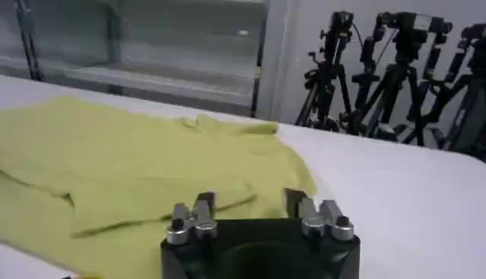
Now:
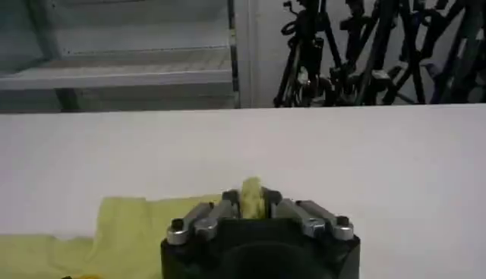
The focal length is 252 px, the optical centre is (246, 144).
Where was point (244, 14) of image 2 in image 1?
[276, 56]
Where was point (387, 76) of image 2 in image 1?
[392, 131]
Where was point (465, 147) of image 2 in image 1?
[393, 168]
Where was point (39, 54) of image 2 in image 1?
[105, 57]
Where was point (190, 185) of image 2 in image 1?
[193, 148]
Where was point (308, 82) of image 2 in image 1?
[316, 120]
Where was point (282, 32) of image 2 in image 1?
[305, 76]
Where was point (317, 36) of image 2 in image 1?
[331, 83]
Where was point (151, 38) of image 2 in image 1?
[195, 61]
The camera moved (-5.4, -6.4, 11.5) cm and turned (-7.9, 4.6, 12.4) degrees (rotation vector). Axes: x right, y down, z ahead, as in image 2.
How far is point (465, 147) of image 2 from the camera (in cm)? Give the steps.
Same point in image 1: (393, 168)
Lens distortion: small
With the camera's turn undone = (393, 168) rotated by (7.9, -4.6, -12.4) degrees = (366, 104)
Shift in x = 366 - 465 = -99 px
Pixels from centre = 366 - 246 = 120 px
Depth = (focal length * move right - pixels from centre * move ahead) / shift = (252 * (-5.4) - 120 * 11.5) / (-99) = (-1360.8 - 1380) / (-99) = -2740.8 / (-99) = 27.7 cm
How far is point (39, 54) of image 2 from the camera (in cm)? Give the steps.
Same point in image 1: (105, 57)
Lens distortion: small
With the camera's turn undone = (105, 57) rotated by (7.9, -4.6, -12.4) degrees = (47, 49)
Shift in x = 47 - 39 = 8 px, too small to triangulate
Estimated depth: about 113.0 cm
